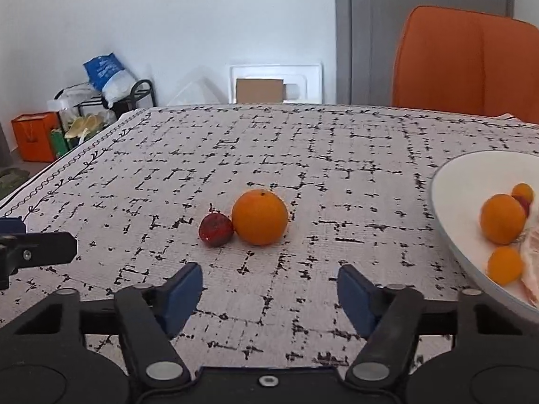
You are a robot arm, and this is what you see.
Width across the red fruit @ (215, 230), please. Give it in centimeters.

2.5 centimeters

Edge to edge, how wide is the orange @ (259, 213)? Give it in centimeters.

4.0 centimeters

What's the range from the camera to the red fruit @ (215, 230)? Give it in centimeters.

25.3 centimeters

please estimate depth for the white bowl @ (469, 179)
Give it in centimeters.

26.6 centimeters

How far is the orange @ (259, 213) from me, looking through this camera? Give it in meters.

0.242 meters

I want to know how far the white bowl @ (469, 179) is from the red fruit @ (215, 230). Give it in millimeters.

213 millimeters

